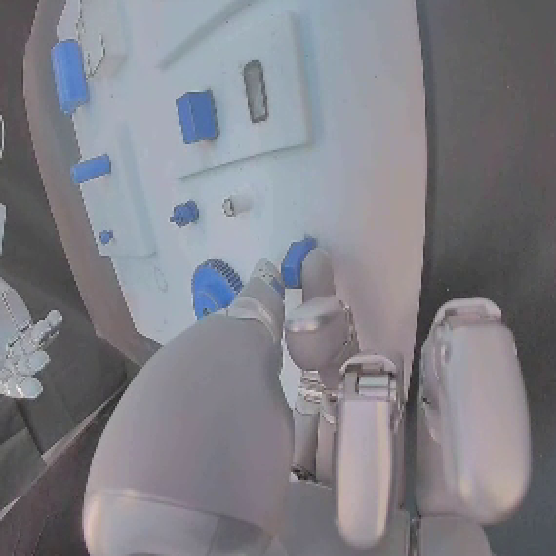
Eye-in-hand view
[request] So how far away from us is the spot at pixel column 106, row 412 in this picture?
[reply] Looks like 99.2 centimeters.
[request] Please tell me the depth of the spot at pixel column 311, row 240 as seen from the camera.
[reply] Looks like 14.0 centimeters.
[request] Could you estimate how far the spot at pixel column 73, row 315 is from the camera?
[reply] Approximately 93.1 centimeters.
[request] If I'm looking through this camera, how far away is the spot at pixel column 455, row 133?
[reply] Its depth is about 9.1 centimeters.
[request] Give the depth of the spot at pixel column 410, row 182 relative to the camera.
[reply] Depth: 10.5 centimeters.
[request] Determine whether the spot at pixel column 53, row 164 is positioned at a distance of less than 20 centimeters from the camera. (yes/no)
[reply] No.
[request] Quick one: depth of the spot at pixel column 281, row 73?
[reply] Around 11.3 centimeters.
